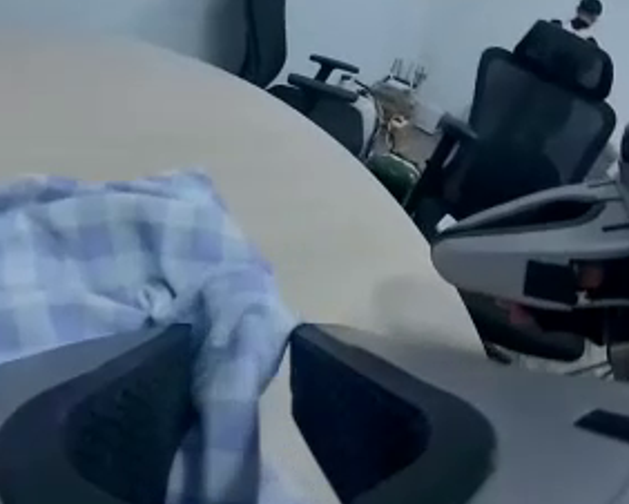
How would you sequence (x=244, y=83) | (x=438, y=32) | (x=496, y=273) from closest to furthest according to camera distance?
(x=496, y=273), (x=244, y=83), (x=438, y=32)

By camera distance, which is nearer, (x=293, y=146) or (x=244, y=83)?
(x=293, y=146)

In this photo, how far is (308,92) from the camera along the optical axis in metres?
1.057

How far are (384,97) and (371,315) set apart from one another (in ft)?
8.713

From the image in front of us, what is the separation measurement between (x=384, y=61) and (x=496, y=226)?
285.1cm

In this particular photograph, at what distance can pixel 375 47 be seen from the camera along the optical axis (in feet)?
7.429

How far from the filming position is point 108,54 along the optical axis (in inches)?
14.53

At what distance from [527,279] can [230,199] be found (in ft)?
0.614

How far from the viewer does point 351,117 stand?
4.331ft

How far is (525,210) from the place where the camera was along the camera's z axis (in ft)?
0.589

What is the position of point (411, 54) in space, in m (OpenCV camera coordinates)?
(1.019, -1.849, 2.916)

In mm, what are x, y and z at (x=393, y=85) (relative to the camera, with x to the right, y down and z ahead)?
(692, -1316, 2546)

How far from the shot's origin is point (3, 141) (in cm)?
18.2

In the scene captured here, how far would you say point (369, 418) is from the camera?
0.082m

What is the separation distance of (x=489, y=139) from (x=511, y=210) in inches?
37.26

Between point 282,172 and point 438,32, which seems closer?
point 282,172

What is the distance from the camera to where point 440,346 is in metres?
0.200

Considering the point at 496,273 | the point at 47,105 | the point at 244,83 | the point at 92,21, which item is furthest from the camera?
the point at 92,21

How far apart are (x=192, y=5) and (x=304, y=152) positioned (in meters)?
1.068

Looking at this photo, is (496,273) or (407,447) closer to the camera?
(407,447)

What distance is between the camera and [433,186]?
100.0cm

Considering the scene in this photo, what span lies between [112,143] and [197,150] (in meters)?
0.073

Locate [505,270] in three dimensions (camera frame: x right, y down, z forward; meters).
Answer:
(0.092, 0.012, 0.162)
